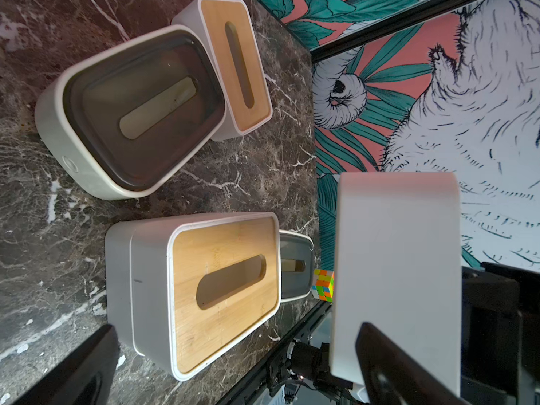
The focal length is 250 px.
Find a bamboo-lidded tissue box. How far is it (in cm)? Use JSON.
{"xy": [195, 283], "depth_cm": 21.8}
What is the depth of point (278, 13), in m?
0.628
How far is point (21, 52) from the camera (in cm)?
22.3
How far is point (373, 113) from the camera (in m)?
0.726
